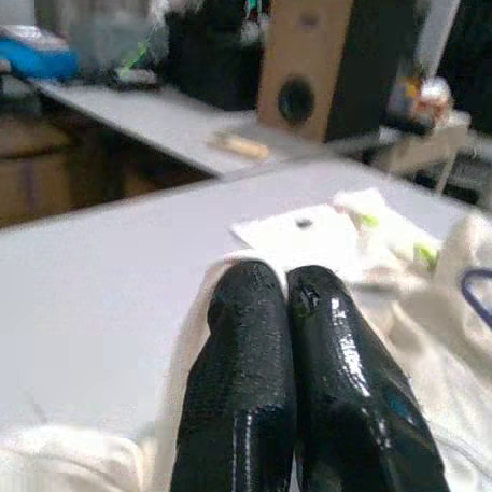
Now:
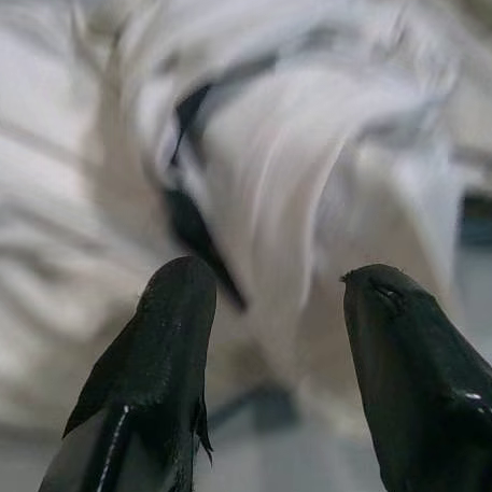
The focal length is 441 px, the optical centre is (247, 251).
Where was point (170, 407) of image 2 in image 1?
on the gripper
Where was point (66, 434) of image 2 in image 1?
on the gripper
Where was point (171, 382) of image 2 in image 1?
on the gripper
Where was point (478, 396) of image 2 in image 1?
on the gripper
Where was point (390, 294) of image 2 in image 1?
on the gripper
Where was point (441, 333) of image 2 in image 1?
on the gripper
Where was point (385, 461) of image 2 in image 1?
on the gripper
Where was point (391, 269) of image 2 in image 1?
on the gripper
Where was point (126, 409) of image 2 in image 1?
on the gripper
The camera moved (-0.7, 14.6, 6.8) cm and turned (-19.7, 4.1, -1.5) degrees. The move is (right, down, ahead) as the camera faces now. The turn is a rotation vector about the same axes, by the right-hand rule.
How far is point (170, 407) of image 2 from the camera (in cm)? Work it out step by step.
Match in image 1: it moves with the camera, so can't triangulate
Depth by eye ≈ 6.2 cm
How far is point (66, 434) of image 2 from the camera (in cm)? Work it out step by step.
Match in image 1: it moves with the camera, so can't triangulate
Depth by eye ≈ 6.1 cm
